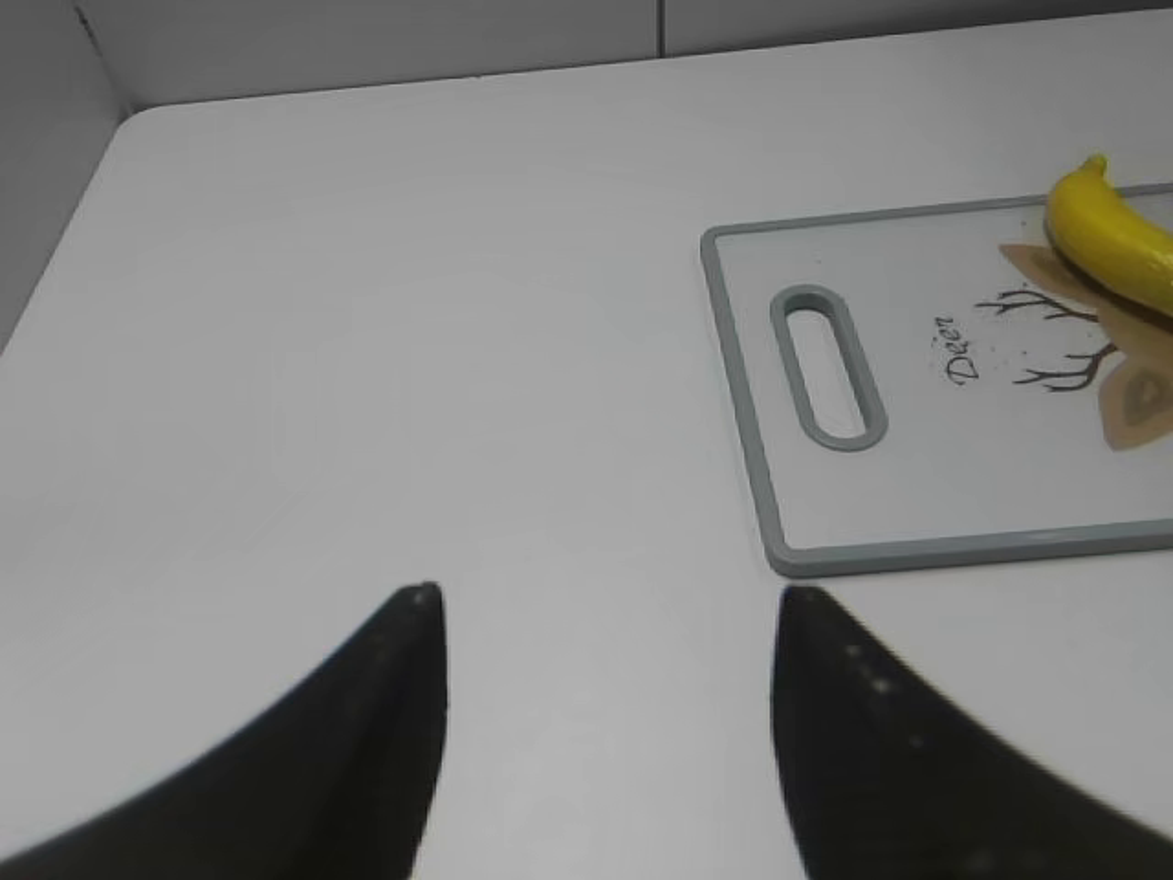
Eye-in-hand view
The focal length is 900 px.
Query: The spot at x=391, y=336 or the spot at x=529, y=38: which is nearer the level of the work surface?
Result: The spot at x=391, y=336
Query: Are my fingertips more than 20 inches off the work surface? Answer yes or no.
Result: No
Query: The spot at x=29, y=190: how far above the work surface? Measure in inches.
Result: 1.4 inches
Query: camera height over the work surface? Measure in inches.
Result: 13.4 inches
